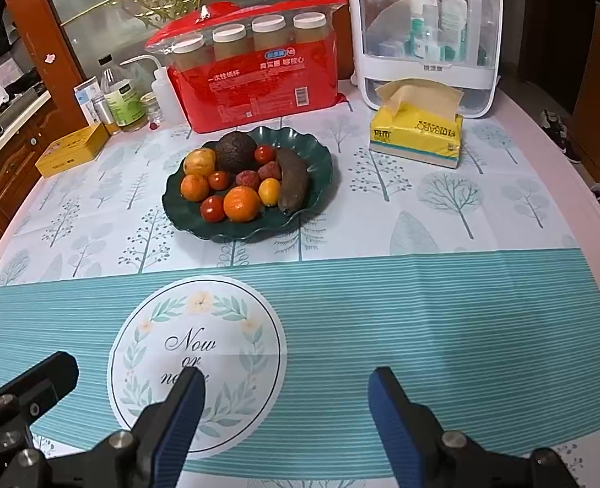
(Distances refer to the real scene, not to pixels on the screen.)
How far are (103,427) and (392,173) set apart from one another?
484 mm

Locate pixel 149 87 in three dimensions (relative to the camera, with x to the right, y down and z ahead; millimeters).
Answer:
(-333, -365, 655)

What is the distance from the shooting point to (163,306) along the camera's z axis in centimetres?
36.3

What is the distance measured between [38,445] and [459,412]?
463 mm

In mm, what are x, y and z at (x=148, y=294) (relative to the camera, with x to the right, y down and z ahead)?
(-184, 58, 377)

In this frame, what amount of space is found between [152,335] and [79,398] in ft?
0.398

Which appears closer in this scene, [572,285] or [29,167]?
[572,285]

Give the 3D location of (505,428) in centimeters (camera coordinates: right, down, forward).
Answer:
(19.1, 16.0, 23.1)

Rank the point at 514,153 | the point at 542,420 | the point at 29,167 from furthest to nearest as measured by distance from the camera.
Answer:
the point at 29,167, the point at 514,153, the point at 542,420

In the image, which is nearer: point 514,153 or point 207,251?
point 207,251

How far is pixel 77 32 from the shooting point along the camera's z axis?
0.569 metres

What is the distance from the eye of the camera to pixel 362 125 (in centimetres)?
55.4

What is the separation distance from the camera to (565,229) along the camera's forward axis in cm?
36.4

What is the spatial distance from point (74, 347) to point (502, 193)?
0.612 m

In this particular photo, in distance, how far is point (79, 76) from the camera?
649mm

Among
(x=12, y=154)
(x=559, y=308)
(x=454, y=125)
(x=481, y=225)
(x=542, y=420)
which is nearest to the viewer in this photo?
(x=542, y=420)

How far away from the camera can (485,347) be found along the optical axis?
28.5 cm

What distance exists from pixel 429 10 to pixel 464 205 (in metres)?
0.376

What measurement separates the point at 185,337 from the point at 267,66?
1.456 ft

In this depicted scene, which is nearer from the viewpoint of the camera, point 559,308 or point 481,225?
point 559,308

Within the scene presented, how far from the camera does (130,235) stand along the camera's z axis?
0.453 metres

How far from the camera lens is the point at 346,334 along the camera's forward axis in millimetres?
316

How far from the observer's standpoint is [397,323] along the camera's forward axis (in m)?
0.316
